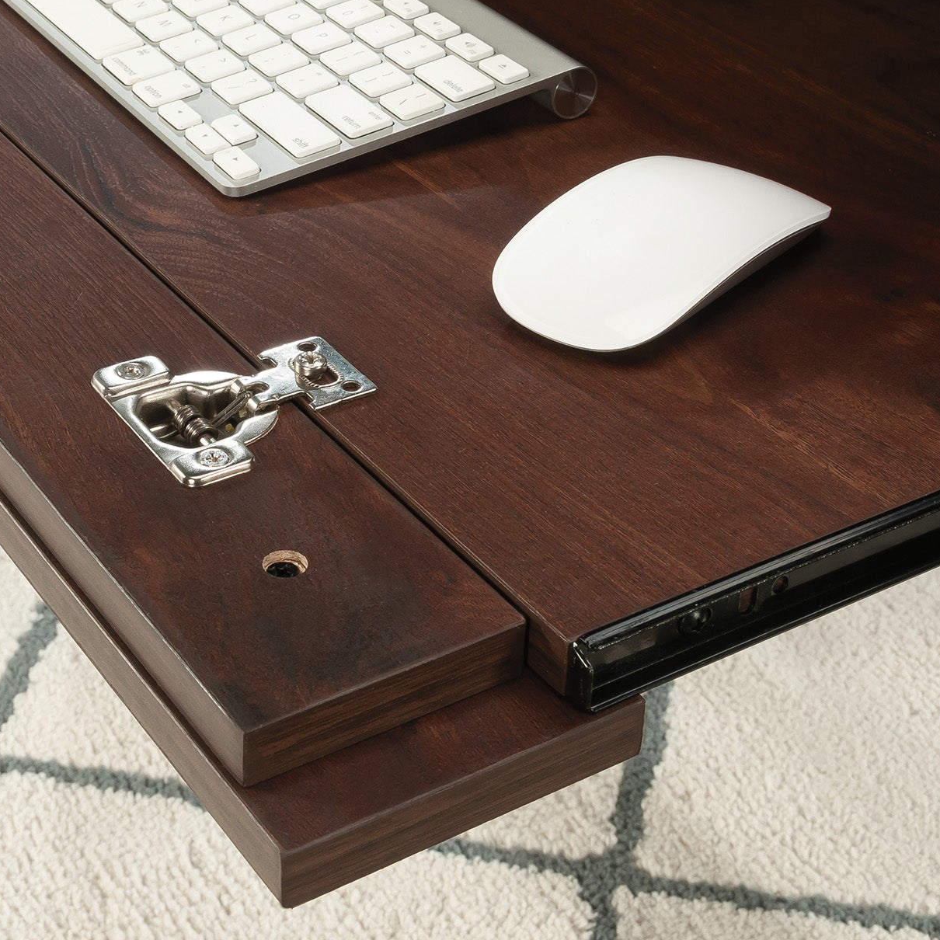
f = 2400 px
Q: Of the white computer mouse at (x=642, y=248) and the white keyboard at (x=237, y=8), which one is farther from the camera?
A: The white keyboard
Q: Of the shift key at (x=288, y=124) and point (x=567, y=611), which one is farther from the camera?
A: The shift key at (x=288, y=124)
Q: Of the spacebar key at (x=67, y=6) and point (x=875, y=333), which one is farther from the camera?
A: The spacebar key at (x=67, y=6)
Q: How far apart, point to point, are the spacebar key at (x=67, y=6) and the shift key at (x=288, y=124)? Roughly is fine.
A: 12cm
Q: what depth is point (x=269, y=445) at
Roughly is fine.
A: 72cm
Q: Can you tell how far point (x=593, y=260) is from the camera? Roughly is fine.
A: 77cm
